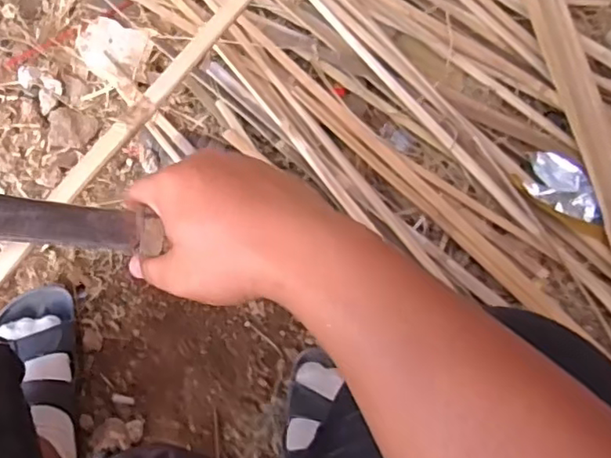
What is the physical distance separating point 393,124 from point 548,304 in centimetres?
28.2

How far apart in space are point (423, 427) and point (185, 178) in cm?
16.5

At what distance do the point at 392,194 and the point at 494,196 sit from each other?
0.122 metres

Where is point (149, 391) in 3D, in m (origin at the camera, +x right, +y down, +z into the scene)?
(-0.196, 0.196, 0.738)

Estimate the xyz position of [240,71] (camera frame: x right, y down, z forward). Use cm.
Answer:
(-9.0, -21.5, 78.6)

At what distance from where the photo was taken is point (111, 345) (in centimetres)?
74.4

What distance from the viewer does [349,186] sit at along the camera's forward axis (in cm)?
78.5

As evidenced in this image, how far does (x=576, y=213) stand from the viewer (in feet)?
2.633

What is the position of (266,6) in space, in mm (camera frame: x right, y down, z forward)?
(-58, -324, 837)

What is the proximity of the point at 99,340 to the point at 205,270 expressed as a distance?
0.482m

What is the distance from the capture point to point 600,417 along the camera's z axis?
29.7 cm

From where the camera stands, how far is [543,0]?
0.823m

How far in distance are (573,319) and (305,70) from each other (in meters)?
0.450

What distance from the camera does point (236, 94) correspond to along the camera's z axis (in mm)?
767

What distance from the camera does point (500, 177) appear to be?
788 mm

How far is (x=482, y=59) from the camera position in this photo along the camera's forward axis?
0.833 metres

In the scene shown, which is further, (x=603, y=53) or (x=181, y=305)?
(x=603, y=53)

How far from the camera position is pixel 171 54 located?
816 millimetres

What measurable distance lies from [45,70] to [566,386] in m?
0.743
